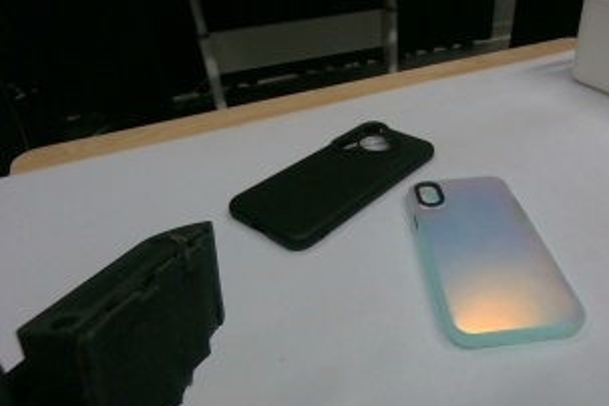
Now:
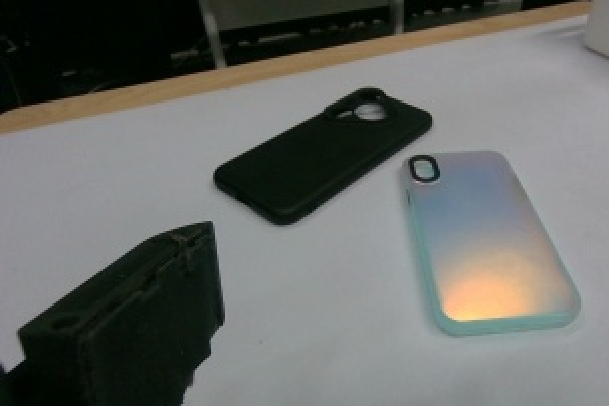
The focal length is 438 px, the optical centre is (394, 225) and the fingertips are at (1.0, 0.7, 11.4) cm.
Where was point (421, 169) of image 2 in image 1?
[426, 195]
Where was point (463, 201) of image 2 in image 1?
[468, 223]
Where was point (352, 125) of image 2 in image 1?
[359, 156]
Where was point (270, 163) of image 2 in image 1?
[283, 193]
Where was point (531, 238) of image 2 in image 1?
[534, 255]
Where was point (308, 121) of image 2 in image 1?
[317, 153]
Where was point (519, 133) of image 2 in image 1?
[517, 160]
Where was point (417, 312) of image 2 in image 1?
[429, 328]
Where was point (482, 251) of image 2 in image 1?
[489, 268]
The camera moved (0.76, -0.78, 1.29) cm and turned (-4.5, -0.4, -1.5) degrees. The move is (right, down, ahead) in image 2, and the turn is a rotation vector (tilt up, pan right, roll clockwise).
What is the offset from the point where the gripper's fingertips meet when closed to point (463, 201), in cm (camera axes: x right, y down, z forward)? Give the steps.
In image 1: (468, 223)
Lens distortion: small
With the camera's turn undone = (468, 223) rotated by (4.5, 0.4, 1.5) degrees = (472, 190)
Disparity in y = 190 − 201 = -11 px
Pixels from centre = 190 − 225 = -35 px
Depth = (focal length × move down − pixels from centre × move ahead) ÷ disparity = (438 × (-0.78) − (-35) × 1.29) ÷ (-11) = (-341.64 − (-45.15)) ÷ (-11) = -296.49 ÷ (-11) = 27.0 cm
Right of the camera = (x − centre x) × depth ÷ focal length = (463 − 394) × 27.0 ÷ 438 = 4.3 cm
Down from the camera = (y − centre y) × depth ÷ focal length = (201 − 225) × 27.0 ÷ 438 = -1.5 cm
From the fingertips = (right, down, depth) − fingertips = (4.3, -1.5, 27.0) − (1.0, 0.7, 11.4) = (3.3, -2.2, 15.6) cm
If I closed now, would that point be between the fingertips? no
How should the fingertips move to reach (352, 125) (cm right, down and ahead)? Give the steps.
In image 1: (359, 156)
Lens distortion: small, but the shift is too small to rely on once the turn is undone
Depth ≈ 33.7 cm
Right of the camera = (x − centre x) × depth ÷ focal length = (352 − 394) × 33.7 ÷ 438 = -3.2 cm
Down from the camera = (y − centre y) × depth ÷ focal length = (125 − 225) × 33.7 ÷ 438 = -7.7 cm
From the fingertips = (right, down, depth) − fingertips = (-3.2, -7.7, 33.7) − (1.0, 0.7, 11.4) = (-4.2, -8.4, 22.3) cm
If I closed now, would that point be between the fingertips? no
